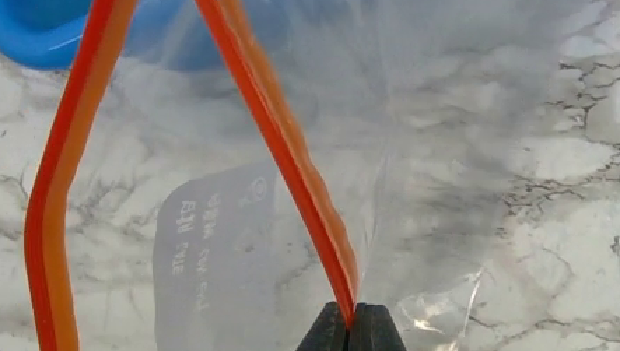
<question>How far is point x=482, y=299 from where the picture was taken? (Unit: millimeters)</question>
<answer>336 mm</answer>
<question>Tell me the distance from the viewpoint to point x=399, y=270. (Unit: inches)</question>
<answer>14.0 in</answer>
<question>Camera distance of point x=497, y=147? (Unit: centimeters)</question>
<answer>34.7 cm</answer>
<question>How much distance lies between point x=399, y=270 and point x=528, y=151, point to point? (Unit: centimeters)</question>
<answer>10.2 cm</answer>
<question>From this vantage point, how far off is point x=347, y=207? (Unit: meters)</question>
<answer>0.373 m</answer>
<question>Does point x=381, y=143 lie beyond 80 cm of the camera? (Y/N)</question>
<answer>N</answer>
